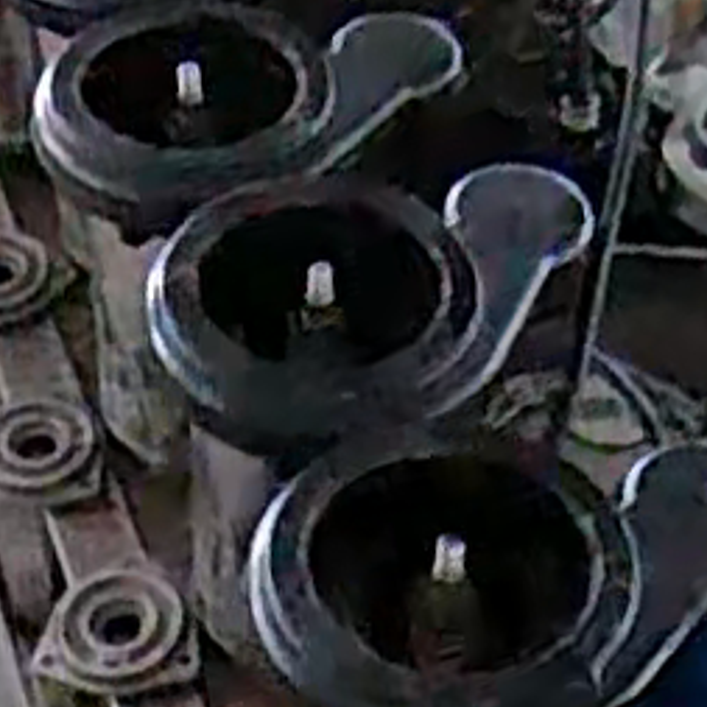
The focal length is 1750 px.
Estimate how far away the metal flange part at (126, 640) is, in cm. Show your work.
Edges: (32, 655), (200, 655)
Actual span ≈ 7.0 cm
Span in pixels = 200 − 32 = 168 px
Depth = focal length × actual span / span in pixels = 1750 × 7.0 / 168 = 72.9 cm
